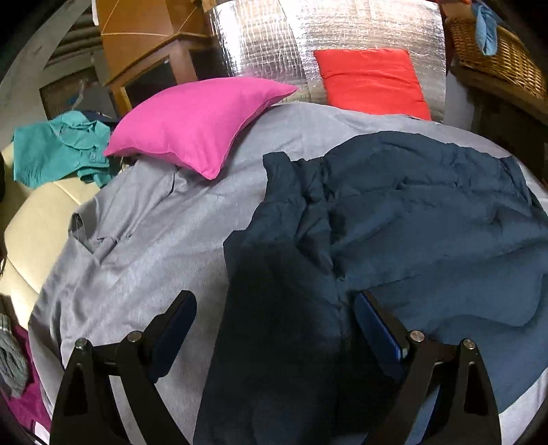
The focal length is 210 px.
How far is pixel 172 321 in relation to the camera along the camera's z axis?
0.263ft

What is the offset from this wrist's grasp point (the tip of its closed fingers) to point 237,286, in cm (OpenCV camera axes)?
(-2.5, 0.1, 1.1)

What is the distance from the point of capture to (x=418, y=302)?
4.10 inches

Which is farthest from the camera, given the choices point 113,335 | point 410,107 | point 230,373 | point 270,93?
point 410,107

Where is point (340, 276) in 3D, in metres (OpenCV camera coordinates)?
(0.043, 0.026, 0.128)

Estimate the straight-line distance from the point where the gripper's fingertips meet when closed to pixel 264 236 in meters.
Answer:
0.050

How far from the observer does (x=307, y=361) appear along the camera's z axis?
3.87 inches

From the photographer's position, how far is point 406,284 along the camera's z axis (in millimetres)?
115

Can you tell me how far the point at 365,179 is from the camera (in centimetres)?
17.4

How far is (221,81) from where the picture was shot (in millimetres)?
400

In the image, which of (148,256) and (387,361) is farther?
(148,256)

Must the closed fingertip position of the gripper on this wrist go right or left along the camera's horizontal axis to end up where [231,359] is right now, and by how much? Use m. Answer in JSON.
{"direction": "left", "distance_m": 0.024}

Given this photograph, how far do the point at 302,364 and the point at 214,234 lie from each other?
0.706 feet

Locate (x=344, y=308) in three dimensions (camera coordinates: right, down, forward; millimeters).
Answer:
(42, 45, 117)

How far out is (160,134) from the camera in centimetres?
32.6

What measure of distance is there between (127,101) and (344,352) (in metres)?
1.075

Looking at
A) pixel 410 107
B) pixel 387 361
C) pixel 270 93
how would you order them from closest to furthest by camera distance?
pixel 387 361, pixel 270 93, pixel 410 107

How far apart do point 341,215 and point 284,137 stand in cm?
33.3

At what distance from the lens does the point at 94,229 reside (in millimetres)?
351

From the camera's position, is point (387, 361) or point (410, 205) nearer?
point (387, 361)

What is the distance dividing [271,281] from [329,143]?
38.0cm

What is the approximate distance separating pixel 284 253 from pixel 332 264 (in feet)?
0.119

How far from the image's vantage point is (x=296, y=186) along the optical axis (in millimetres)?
201

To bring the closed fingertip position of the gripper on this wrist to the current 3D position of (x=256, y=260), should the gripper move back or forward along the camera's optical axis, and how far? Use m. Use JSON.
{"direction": "forward", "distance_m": 0.023}

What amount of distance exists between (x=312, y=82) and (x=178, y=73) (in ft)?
1.787

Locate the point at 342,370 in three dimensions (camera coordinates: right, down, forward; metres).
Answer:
(0.038, 0.074, 0.093)
